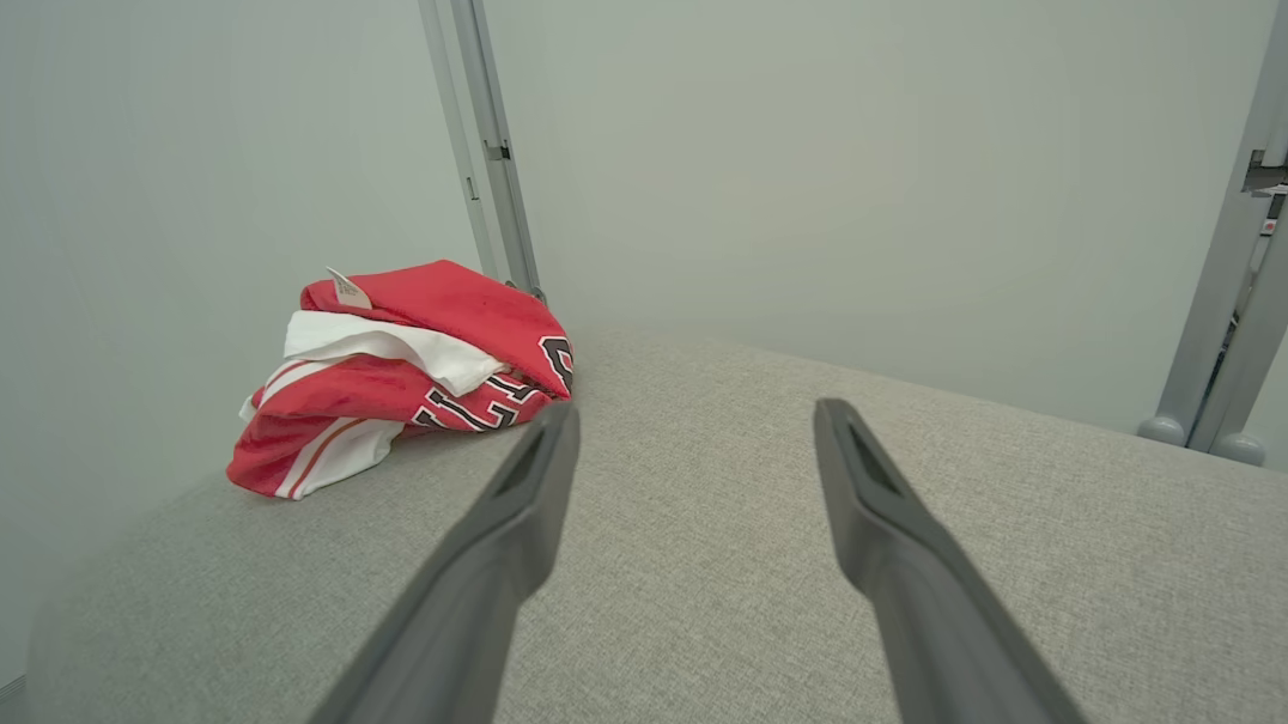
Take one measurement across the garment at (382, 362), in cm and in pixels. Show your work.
Actual size ≈ 23.0 cm
Endpoints: (243, 410), (546, 307)
Apparent size = √((546 − 243)² + (410 − 307)²) = 320 px
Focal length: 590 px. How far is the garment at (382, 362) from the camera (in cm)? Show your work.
Depth = focal length × actual size ÷ apparent size = 590 × 23.0 ÷ 320 = 42.4 cm
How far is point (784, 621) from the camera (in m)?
0.257
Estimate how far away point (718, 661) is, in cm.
24.4
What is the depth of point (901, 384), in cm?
44.8
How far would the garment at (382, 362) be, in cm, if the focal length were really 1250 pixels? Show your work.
Depth = focal length × actual size ÷ apparent size = 1250 × 23.0 ÷ 320 = 89.8 cm
